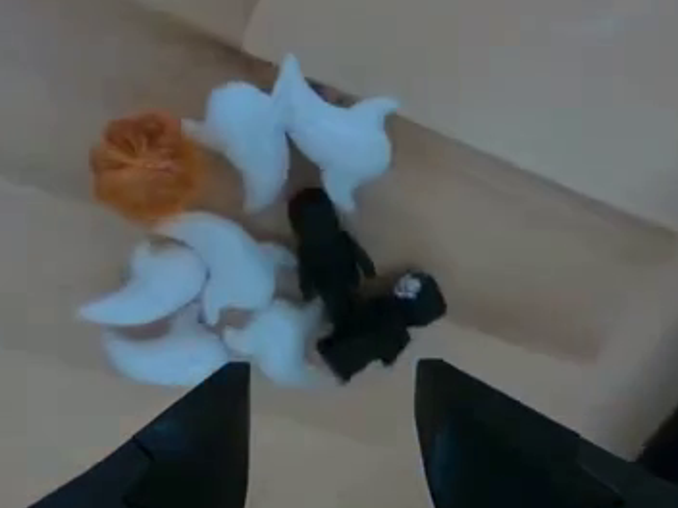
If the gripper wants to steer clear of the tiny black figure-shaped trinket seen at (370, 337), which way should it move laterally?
left

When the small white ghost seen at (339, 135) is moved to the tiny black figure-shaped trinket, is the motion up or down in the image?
down

